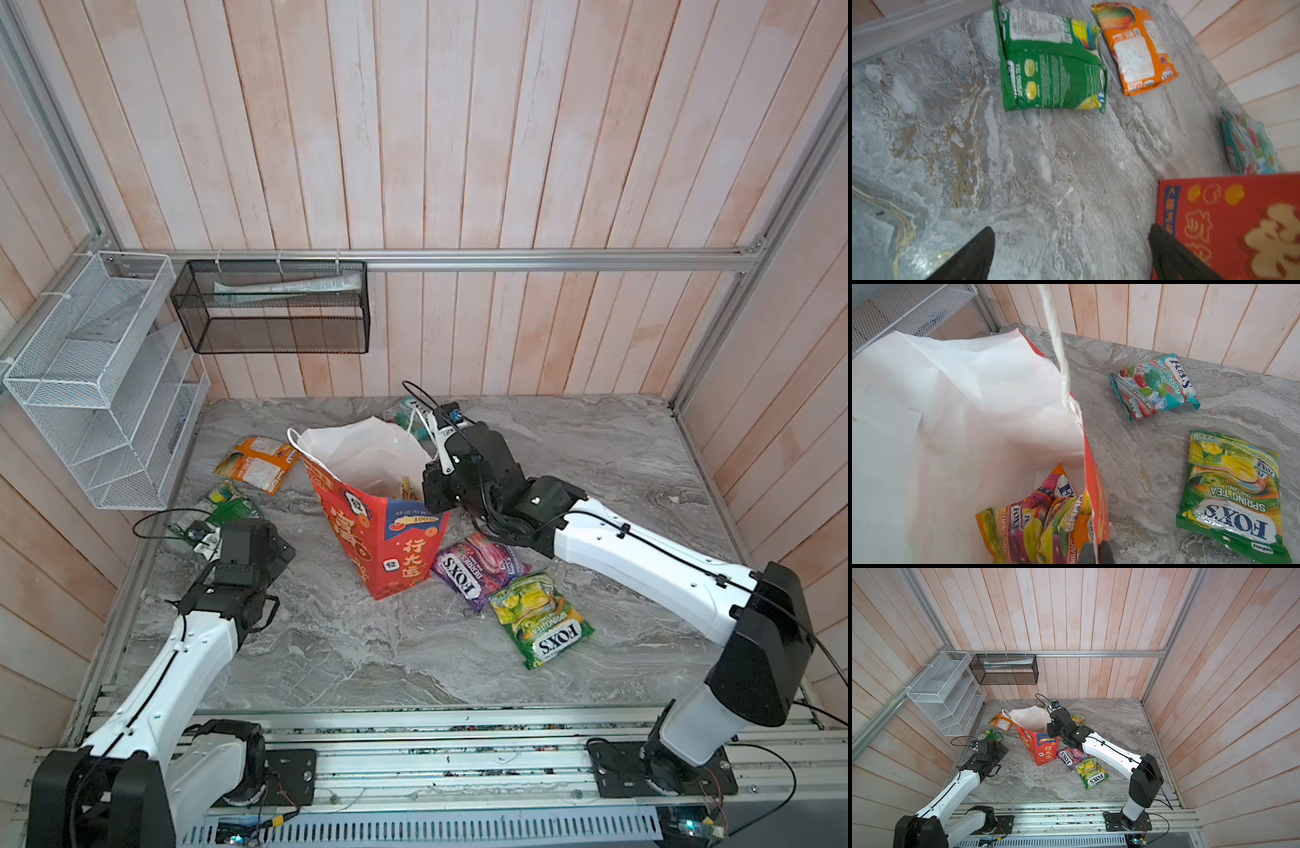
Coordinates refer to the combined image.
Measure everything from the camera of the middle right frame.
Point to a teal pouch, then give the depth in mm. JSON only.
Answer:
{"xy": [1154, 389], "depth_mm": 390}

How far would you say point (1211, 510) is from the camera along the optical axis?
27.2 centimetres

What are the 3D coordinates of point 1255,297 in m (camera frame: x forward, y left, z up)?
(0.328, -0.292, 0.192)

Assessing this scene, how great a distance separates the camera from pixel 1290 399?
36.0 centimetres

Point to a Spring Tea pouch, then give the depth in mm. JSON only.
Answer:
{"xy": [1235, 502], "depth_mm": 267}

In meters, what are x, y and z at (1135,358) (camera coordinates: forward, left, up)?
(0.490, -0.139, 0.141)

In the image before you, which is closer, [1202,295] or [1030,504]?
[1030,504]

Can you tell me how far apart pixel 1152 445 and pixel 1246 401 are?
0.654ft

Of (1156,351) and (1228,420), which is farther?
(1156,351)

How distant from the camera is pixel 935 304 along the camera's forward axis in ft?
1.473

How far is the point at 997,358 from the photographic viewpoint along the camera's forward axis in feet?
0.622

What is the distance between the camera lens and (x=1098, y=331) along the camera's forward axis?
534 mm

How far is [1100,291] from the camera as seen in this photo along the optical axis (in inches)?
18.07

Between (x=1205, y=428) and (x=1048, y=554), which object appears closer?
(x=1048, y=554)

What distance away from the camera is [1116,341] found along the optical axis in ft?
1.738

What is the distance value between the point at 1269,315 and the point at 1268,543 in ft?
1.089

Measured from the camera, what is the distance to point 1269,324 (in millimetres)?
342

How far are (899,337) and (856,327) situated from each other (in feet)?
1.409

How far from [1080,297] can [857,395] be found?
0.447 metres
